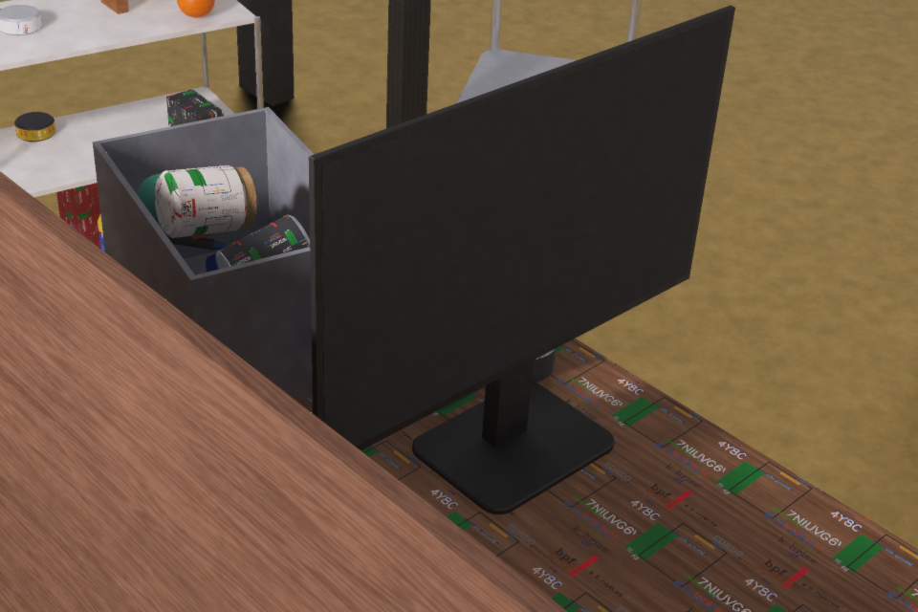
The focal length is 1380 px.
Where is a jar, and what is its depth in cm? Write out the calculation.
Pixel: (205, 200)
Edge pixels: (156, 205), (256, 194)
Span in the image = sqrt((256 - 156)^2 + (205 - 194)^2) = 101 px
Physical span ≈ 13.1 cm
Depth = focal length * physical span / span in the image = 1380 * 13.1 / 101 = 179.0 cm
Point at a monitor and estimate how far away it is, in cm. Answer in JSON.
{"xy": [507, 252], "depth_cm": 153.4}
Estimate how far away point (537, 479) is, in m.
1.674
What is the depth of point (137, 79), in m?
4.649
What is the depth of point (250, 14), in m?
2.931
